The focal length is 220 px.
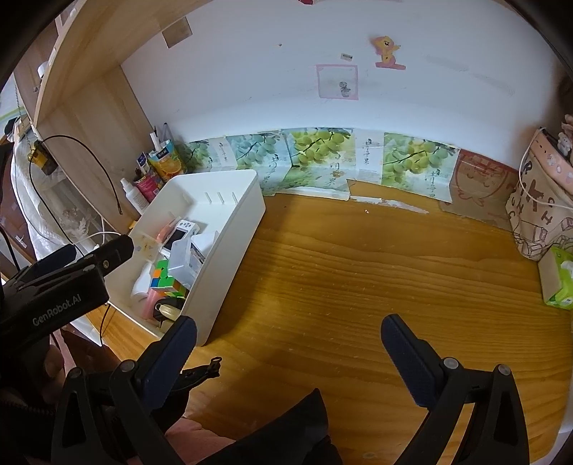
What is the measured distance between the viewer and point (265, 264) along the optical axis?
1.180 ft

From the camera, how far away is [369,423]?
7.06 inches

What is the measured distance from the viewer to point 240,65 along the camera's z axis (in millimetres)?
345

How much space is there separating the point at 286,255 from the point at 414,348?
29.9cm

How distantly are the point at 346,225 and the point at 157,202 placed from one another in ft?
1.315

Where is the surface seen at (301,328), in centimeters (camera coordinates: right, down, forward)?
(2.0, 13.0, 28.1)

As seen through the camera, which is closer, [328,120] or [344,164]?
[328,120]

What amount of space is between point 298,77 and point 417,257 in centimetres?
37.8

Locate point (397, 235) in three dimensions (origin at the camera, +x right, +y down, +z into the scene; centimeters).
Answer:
(18.4, 0.3, 33.9)

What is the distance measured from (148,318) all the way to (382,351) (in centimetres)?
38.0

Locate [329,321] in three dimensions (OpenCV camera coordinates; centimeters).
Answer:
(5.8, 12.0, 27.9)

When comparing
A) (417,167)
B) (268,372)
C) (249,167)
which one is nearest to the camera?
(268,372)

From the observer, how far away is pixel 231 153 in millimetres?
553

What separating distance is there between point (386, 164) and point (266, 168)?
0.284 meters

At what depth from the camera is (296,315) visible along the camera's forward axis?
0.967 ft

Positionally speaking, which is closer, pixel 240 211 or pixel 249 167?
pixel 240 211

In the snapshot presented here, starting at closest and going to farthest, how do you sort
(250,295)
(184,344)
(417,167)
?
(184,344), (250,295), (417,167)

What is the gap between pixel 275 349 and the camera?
27.0cm

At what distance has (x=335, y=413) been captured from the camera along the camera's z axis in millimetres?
198

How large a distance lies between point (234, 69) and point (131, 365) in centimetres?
49.1

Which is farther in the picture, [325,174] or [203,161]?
[203,161]

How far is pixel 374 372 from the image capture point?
0.221 m

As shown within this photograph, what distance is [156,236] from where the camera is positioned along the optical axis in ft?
1.440
